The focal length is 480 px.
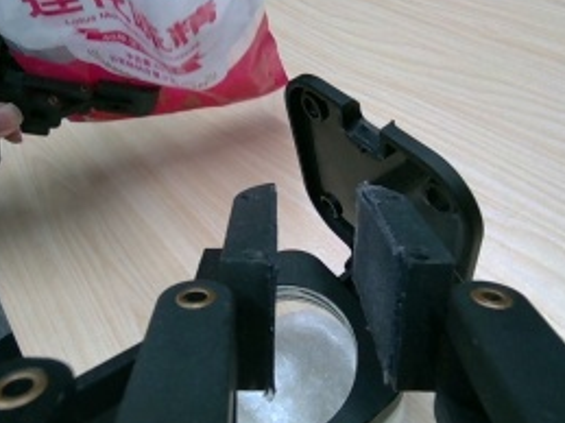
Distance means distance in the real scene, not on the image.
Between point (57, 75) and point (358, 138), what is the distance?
0.22 m

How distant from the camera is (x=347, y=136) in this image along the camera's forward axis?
0.423 feet

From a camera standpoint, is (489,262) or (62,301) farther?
(62,301)

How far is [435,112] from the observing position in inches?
13.60

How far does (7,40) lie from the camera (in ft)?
0.79

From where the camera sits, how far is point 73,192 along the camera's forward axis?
14.41 inches

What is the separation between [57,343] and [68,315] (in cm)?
1.8

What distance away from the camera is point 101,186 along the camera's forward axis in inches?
14.35

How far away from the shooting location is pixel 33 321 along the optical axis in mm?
300

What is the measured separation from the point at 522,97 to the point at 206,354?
1.137 feet

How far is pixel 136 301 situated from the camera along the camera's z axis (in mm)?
295

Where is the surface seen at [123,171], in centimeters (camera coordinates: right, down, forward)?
(-12.5, -3.2, 37.0)

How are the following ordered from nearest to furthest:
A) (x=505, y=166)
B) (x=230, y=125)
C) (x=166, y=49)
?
(x=166, y=49), (x=505, y=166), (x=230, y=125)

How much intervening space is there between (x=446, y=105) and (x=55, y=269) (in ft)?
0.99

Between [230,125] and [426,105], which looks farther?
[230,125]

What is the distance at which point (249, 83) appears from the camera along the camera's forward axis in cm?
30.5

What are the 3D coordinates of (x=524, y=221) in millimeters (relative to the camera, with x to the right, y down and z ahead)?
(141, 6, 278)
